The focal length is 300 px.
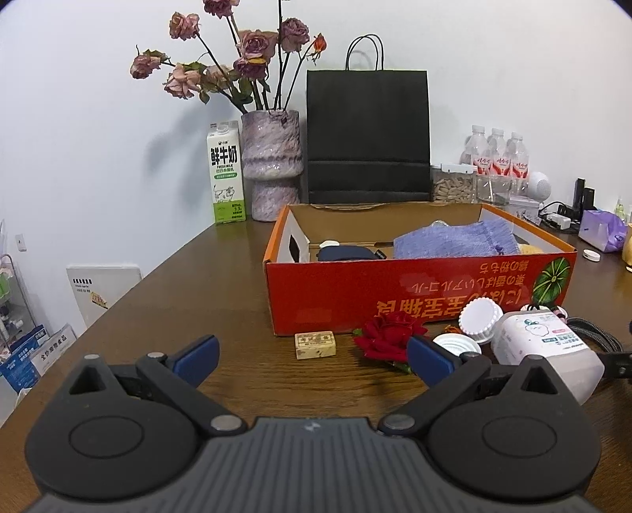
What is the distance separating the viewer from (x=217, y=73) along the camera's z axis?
0.522 m

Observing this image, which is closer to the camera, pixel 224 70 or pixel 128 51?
pixel 224 70

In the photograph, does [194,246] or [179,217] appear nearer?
[194,246]

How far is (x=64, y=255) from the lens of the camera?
0.867 m

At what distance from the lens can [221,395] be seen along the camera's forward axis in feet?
0.630

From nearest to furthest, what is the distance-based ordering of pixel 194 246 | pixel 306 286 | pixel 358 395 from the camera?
pixel 358 395, pixel 306 286, pixel 194 246

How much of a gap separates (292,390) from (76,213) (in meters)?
1.063

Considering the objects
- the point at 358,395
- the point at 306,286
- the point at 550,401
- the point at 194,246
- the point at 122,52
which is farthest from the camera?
the point at 122,52

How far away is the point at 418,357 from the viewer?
0.126 metres

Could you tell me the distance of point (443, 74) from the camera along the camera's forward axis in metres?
0.567

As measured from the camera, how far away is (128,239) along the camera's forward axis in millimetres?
814

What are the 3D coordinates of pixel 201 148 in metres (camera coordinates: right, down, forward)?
(-0.295, -0.305, 0.693)

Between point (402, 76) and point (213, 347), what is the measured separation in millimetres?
601

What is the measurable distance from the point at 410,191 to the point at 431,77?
0.317 m

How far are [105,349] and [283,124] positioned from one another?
511mm

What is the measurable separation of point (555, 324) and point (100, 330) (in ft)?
1.438

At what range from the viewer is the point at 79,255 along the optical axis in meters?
0.859

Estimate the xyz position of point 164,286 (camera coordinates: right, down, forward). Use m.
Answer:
(-0.201, 0.030, 0.361)

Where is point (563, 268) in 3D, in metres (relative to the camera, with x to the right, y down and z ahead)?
(0.265, 0.005, 0.230)

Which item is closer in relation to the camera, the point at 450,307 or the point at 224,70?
the point at 450,307

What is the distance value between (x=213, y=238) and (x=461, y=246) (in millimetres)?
442

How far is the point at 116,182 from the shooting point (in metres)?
0.743

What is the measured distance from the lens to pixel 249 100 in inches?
21.03
